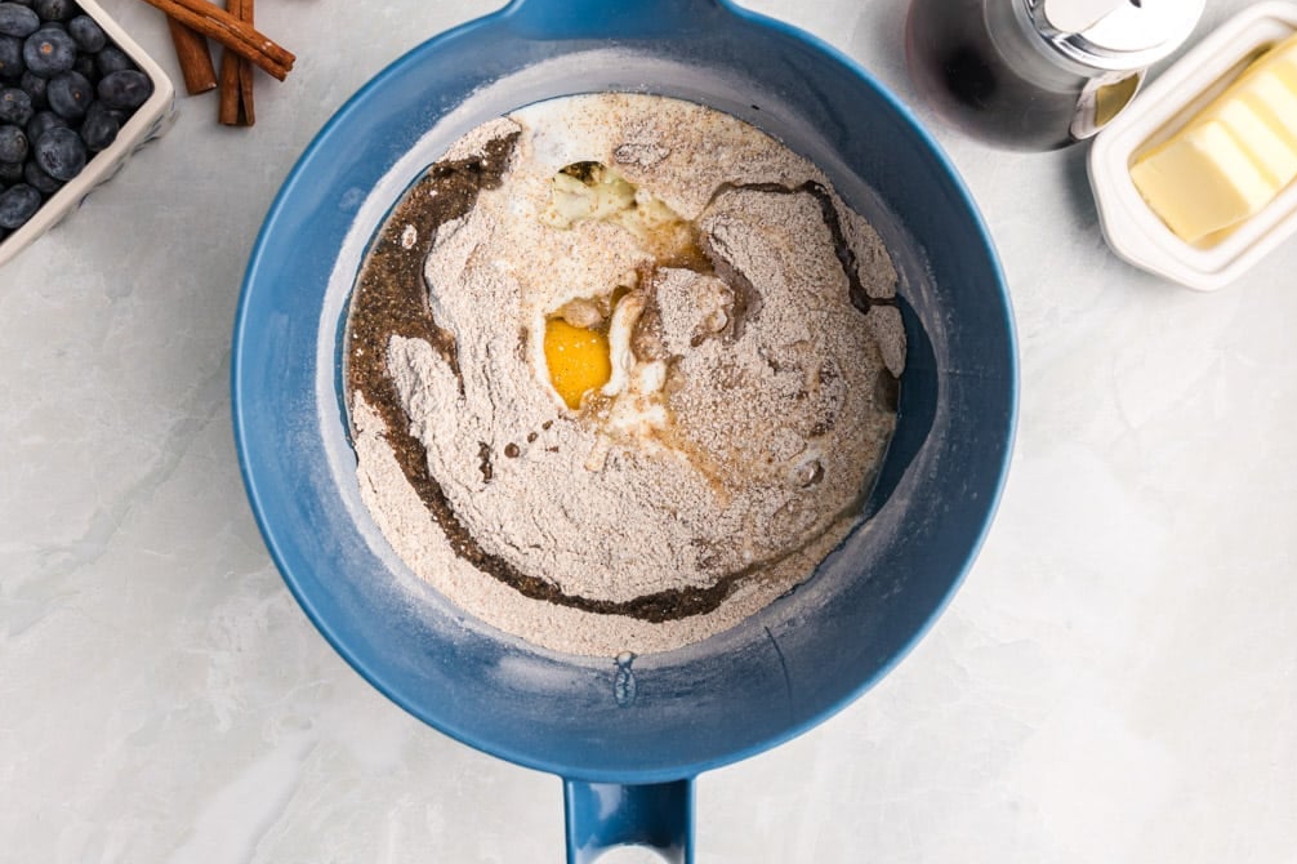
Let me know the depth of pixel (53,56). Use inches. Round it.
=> 16 inches.
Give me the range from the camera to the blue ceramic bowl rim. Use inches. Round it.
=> 15 inches.
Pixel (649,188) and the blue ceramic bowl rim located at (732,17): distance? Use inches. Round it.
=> 3 inches.
